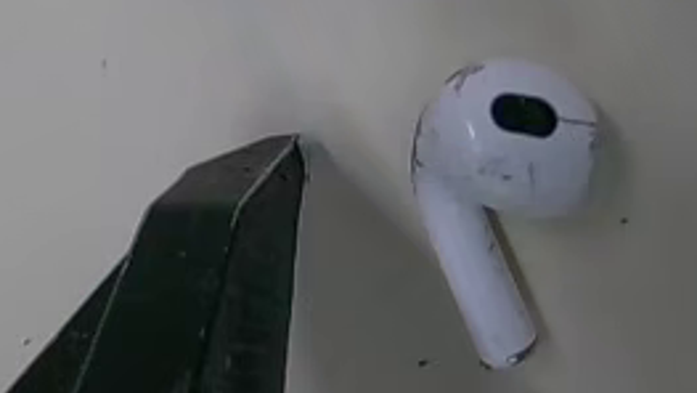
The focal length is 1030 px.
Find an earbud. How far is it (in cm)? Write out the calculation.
Position in the image: (507, 136)
Opposite edges: (455, 296), (534, 65)
Size in pixels = √((534 - 455)² + (296 - 65)²) = 244 px
Real size ≈ 2.4 cm
Distance from the camera = focal length · real size / size in pixels = 1030 · 2.4 / 244 = 10.1 cm
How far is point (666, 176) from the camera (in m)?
0.103
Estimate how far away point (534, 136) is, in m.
0.100
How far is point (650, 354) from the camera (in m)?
0.104
